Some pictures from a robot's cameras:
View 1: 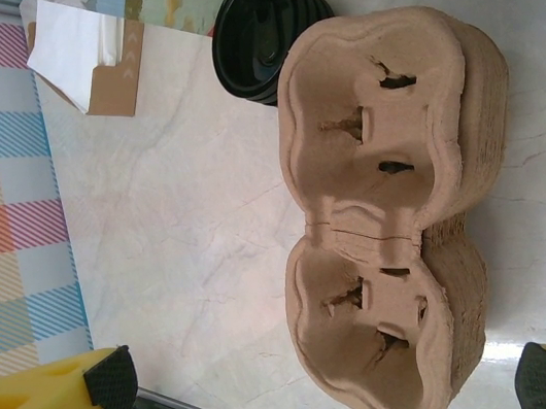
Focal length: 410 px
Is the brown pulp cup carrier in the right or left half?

right

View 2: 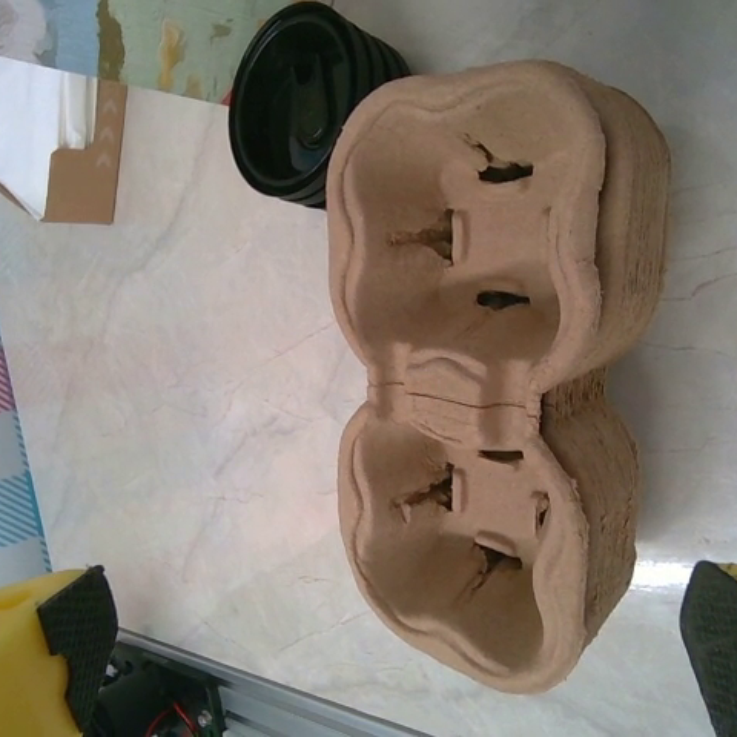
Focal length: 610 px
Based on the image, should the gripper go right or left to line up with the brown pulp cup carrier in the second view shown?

right

